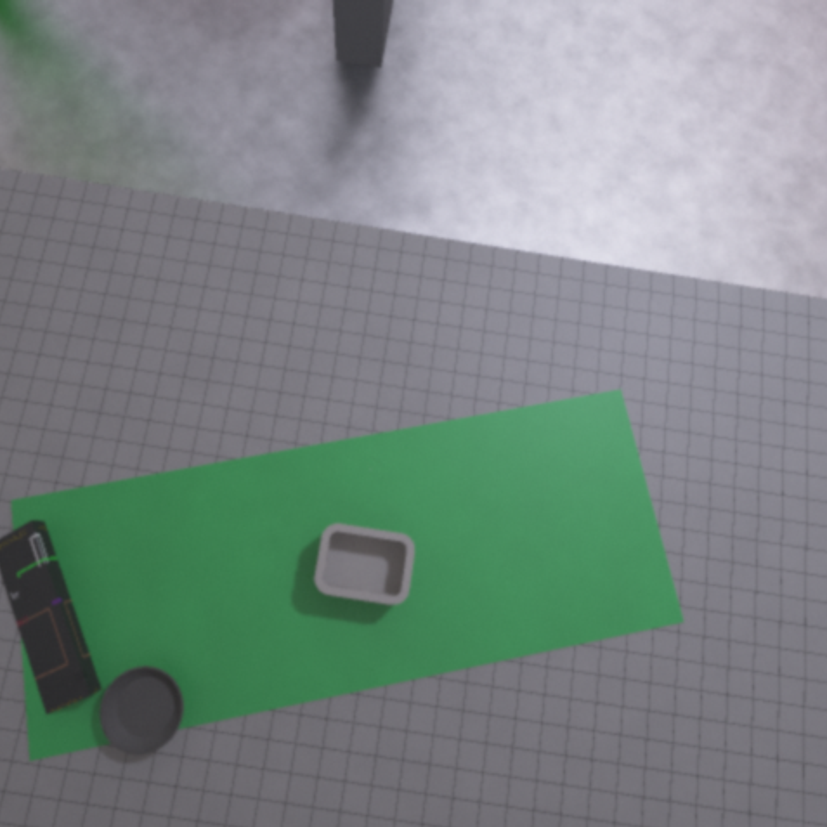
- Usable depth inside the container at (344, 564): 0.02 m
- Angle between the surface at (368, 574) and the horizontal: 0°
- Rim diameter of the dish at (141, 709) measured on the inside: 0.06 m
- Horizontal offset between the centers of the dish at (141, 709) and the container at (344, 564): 0.21 m
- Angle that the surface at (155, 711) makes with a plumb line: 90°
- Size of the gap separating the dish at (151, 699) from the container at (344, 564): 0.13 m
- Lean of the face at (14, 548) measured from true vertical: 66°
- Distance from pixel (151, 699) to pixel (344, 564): 0.19 m
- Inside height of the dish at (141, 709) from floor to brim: 0.01 m
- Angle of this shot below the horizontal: 78°
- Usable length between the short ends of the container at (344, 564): 0.06 m
